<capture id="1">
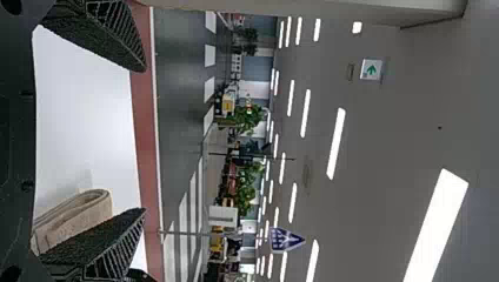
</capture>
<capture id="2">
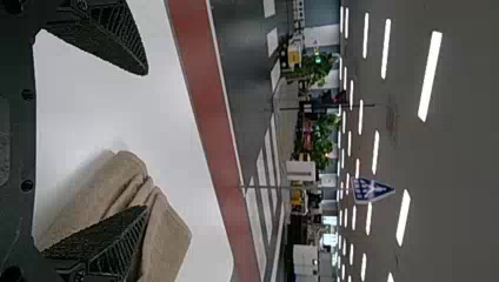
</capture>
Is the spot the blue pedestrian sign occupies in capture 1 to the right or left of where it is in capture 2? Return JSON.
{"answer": "left"}
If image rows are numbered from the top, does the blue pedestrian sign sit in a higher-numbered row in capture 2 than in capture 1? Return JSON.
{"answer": "no"}
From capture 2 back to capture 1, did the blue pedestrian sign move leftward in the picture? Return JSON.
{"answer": "yes"}
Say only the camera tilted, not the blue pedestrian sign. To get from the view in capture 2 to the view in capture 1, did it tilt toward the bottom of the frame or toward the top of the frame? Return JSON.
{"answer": "toward the top of the frame"}
